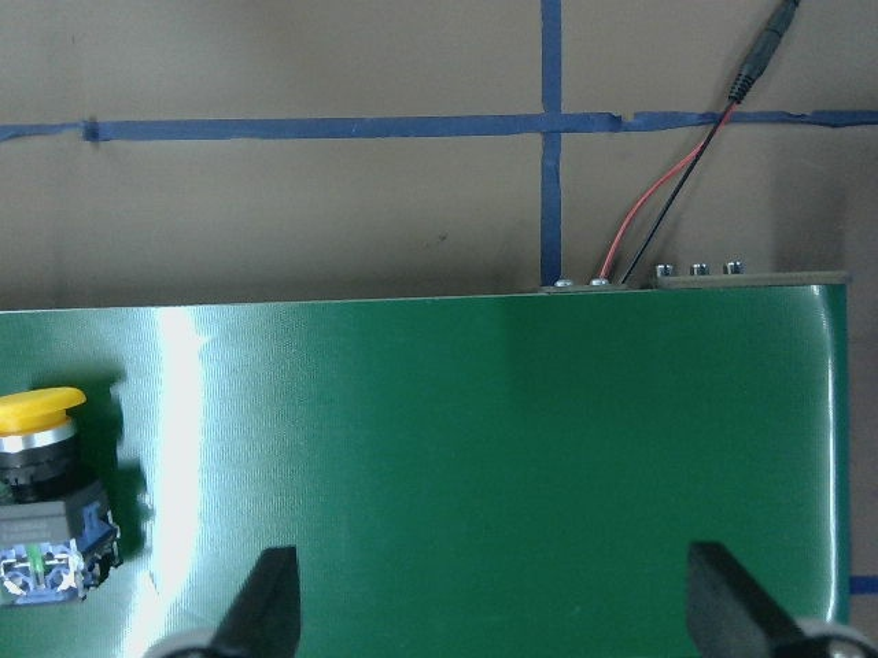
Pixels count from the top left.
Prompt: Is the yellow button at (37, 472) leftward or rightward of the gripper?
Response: For alignment with the yellow button at (37, 472), the direction of travel is left.

